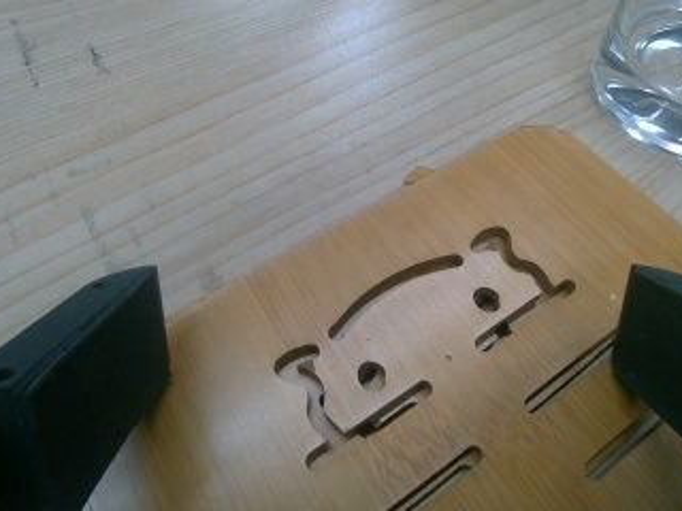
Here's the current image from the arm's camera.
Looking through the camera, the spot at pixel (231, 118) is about 145 mm away.
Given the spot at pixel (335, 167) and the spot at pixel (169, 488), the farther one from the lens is the spot at pixel (335, 167).
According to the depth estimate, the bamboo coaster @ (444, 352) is 91 mm from the camera.
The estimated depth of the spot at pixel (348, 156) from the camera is 137 mm.
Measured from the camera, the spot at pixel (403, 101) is 149 mm away.
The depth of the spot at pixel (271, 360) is 92 mm.
